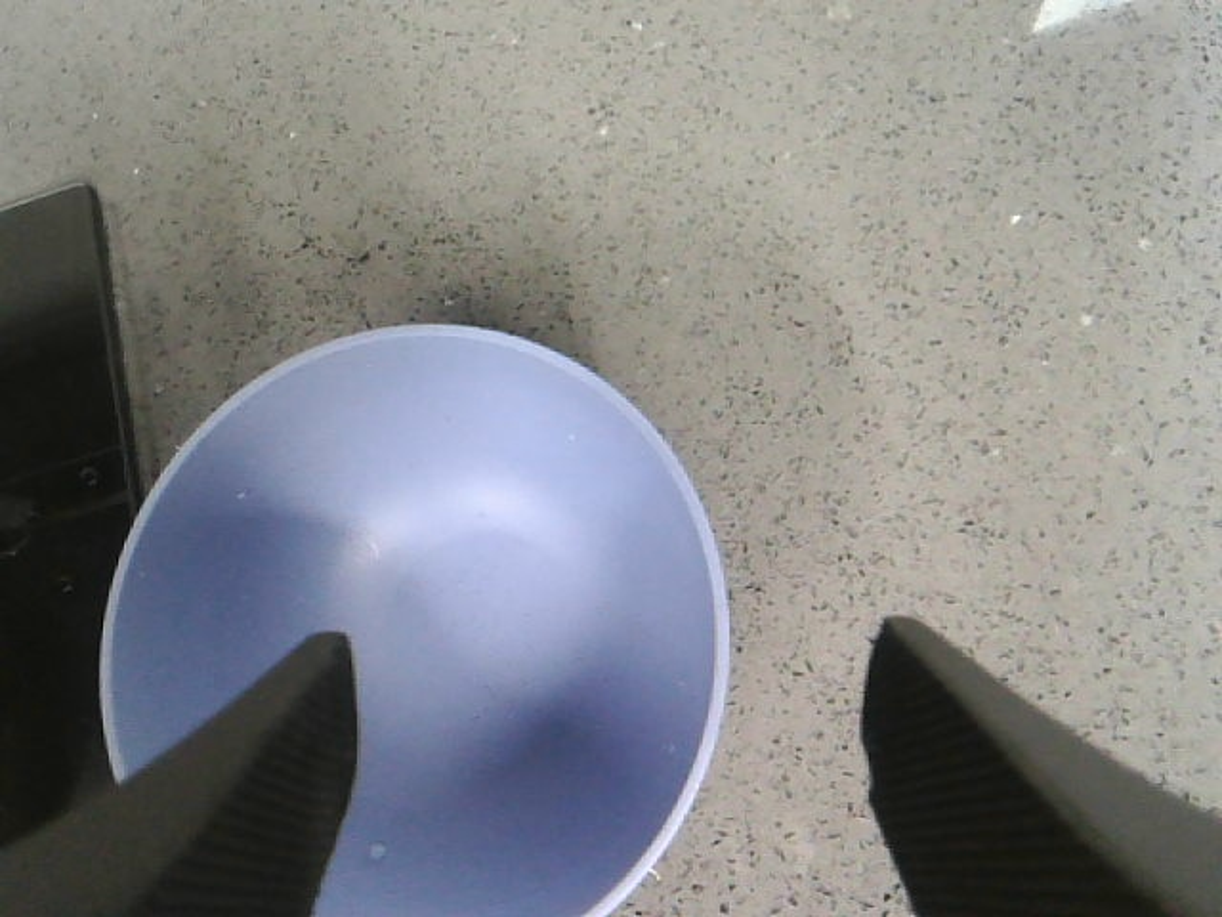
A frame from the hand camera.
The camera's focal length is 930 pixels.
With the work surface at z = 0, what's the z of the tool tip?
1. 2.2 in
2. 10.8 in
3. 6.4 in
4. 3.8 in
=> 3
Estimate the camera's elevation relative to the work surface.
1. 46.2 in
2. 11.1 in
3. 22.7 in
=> 2
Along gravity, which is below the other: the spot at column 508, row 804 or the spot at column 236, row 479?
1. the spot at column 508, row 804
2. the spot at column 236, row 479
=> 1
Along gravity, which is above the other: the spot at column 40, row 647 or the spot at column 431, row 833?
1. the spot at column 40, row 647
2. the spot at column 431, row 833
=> 2
